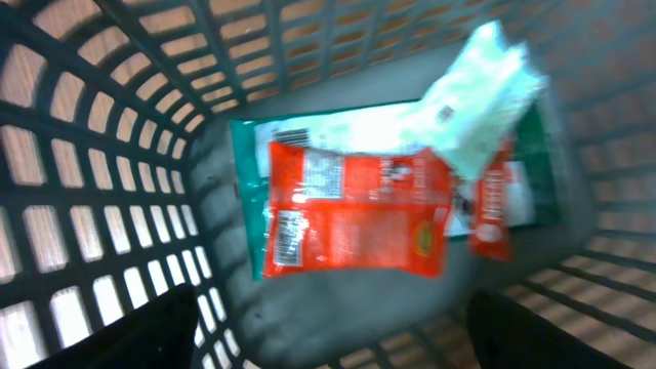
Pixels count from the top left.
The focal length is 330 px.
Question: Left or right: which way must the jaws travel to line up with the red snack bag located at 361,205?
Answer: right

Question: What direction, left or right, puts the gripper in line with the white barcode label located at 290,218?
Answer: left

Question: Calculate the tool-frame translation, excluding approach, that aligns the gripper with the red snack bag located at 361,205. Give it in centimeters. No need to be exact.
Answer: right: 2, then down: 6

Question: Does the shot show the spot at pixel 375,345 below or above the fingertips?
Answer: below

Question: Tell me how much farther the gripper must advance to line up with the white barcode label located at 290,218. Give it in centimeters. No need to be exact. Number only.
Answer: 15

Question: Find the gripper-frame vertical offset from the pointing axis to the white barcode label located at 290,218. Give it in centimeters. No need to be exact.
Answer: down: 7

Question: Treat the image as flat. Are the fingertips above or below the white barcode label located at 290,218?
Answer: below

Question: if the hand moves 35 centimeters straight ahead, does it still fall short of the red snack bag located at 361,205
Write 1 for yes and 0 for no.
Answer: 0

